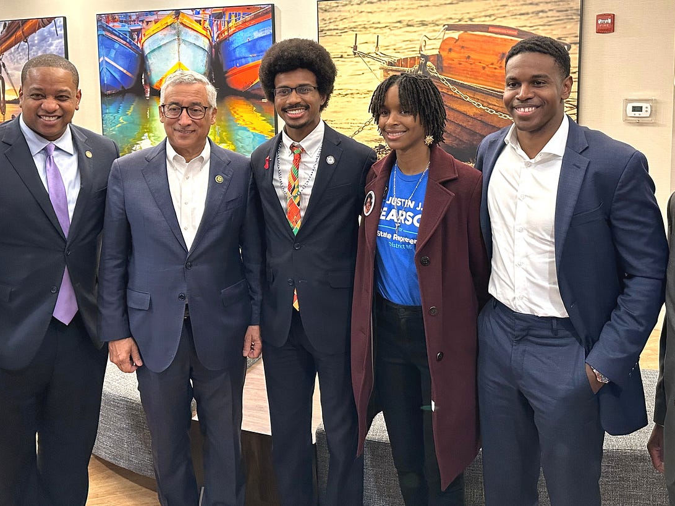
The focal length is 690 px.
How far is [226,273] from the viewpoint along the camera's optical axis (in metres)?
2.38

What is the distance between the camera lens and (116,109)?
23.3 ft

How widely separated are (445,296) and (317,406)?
4.36 ft

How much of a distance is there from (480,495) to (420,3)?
4.43 m

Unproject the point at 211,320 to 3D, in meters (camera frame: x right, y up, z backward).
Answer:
(-0.43, -0.23, -2.35)

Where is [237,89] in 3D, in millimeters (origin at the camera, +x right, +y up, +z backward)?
(-943, 1537, -6542)

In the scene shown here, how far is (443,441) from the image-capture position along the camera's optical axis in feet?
7.05

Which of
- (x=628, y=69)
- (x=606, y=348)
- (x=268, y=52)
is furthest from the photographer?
(x=628, y=69)

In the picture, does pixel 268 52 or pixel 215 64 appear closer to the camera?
pixel 268 52

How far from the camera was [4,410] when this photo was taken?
2.34 metres

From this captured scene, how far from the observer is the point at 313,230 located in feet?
7.62

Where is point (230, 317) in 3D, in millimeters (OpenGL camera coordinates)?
(-366, -221, -2393)

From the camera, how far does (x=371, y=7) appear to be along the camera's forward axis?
5.94 metres

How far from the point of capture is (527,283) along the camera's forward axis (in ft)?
6.37

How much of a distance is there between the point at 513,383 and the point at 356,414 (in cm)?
64

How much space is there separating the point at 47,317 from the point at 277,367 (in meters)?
0.78

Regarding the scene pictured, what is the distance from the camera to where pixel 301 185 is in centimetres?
236

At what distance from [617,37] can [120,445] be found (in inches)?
180

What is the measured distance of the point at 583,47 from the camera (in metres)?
5.38

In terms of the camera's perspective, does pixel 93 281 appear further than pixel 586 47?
No

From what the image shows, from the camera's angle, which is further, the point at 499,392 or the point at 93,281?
the point at 93,281

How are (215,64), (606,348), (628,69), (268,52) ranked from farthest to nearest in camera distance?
(215,64)
(628,69)
(268,52)
(606,348)

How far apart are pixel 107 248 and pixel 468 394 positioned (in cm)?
128
